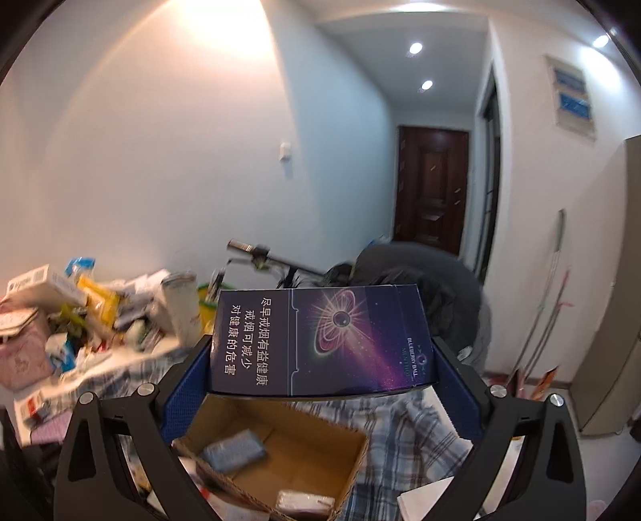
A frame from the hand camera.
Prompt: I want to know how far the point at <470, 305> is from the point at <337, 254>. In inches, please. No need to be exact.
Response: 66

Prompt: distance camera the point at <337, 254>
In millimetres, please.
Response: 2228

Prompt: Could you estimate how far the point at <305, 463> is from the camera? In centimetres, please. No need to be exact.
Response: 26

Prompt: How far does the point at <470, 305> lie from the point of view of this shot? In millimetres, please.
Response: 575

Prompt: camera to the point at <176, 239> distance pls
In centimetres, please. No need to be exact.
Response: 85

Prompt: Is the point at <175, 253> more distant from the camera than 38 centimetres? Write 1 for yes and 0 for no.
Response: 1

